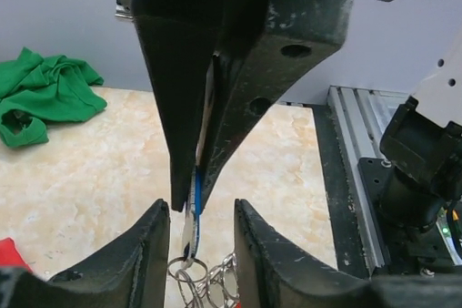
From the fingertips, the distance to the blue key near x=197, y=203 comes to 0.1 in.
